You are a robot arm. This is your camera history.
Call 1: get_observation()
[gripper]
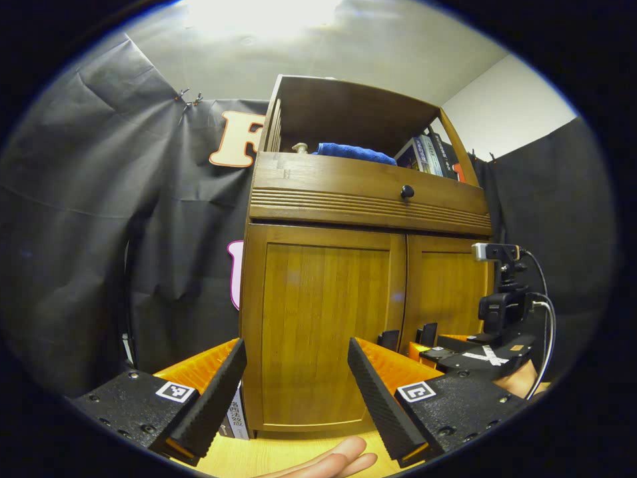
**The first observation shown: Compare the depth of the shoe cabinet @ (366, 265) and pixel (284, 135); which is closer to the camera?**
Pretty sure it's the shoe cabinet @ (366, 265).

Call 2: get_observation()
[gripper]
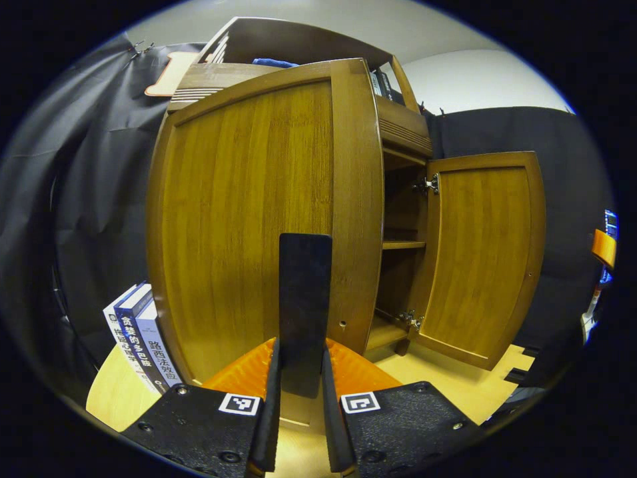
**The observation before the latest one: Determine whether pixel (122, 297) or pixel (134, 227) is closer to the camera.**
That would be pixel (122, 297).

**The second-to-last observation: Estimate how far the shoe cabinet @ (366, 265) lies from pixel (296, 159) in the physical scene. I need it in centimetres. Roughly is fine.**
My estimate is 25 cm.

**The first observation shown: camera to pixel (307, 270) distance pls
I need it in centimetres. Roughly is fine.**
Looks like 33 cm.

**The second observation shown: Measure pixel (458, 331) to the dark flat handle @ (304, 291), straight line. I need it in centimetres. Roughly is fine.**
45 cm

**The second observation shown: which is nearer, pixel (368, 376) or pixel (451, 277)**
Pixel (368, 376), by the look of it.

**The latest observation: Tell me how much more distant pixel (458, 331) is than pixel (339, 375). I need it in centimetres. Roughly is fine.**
Roughly 27 cm.

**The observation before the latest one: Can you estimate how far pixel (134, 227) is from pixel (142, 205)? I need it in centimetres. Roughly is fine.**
Just about 8 cm.

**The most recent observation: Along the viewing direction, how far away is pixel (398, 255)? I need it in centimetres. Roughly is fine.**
Its depth is about 55 cm.

